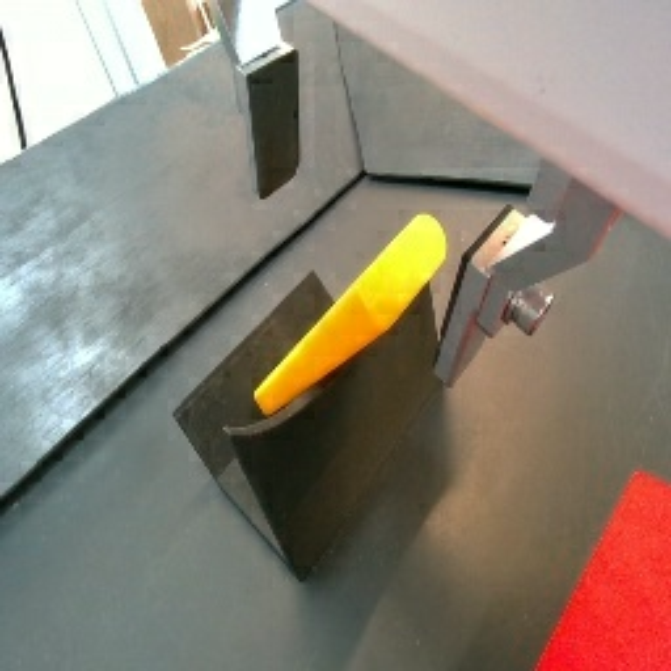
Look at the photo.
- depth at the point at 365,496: 0.21 metres
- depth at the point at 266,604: 0.19 metres
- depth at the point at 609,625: 0.10 metres
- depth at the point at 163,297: 0.37 metres
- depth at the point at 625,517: 0.11 metres
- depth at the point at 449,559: 0.17 metres
